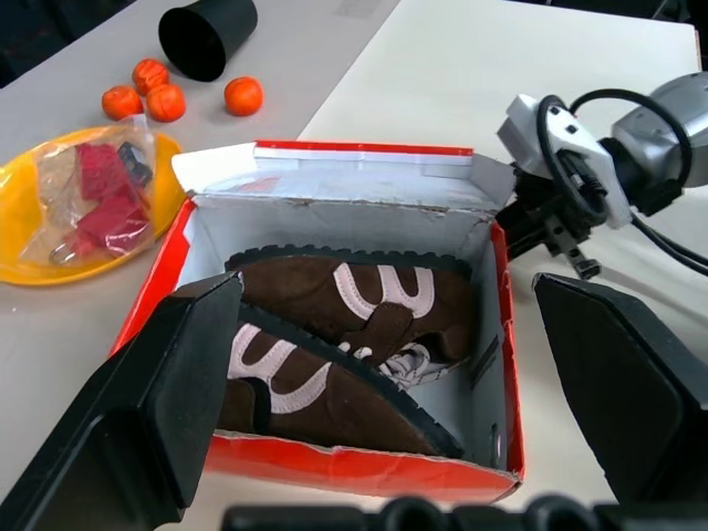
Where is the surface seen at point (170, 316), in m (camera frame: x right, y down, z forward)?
(-0.031, 0.009, 0.074)

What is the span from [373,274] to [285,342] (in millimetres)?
70

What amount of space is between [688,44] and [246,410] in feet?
2.15

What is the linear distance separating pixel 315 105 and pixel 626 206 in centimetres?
33.4

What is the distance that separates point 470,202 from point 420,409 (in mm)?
133

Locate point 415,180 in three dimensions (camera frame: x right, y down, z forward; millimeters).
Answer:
(43, -58, 297)

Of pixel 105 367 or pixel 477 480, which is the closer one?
pixel 105 367

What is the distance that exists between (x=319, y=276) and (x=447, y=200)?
9.5 cm

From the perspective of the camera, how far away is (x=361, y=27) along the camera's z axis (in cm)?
59.1

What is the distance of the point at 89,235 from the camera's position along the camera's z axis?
0.34 m

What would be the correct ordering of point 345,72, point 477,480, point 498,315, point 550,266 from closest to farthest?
point 477,480 → point 498,315 → point 550,266 → point 345,72

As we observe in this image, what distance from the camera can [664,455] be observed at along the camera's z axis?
61 mm

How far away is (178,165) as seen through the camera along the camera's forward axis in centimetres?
28.8

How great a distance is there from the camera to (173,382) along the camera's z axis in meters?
0.07

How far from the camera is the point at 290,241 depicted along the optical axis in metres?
0.30

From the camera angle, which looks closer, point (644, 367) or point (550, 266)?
point (644, 367)

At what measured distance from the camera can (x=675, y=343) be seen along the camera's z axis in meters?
0.07

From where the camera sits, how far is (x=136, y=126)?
0.43 metres

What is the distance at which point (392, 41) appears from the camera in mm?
566

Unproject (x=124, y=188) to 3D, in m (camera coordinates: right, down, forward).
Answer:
(-0.189, -0.064, 0.361)

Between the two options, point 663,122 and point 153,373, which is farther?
point 663,122

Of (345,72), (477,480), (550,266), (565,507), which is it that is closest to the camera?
(565,507)
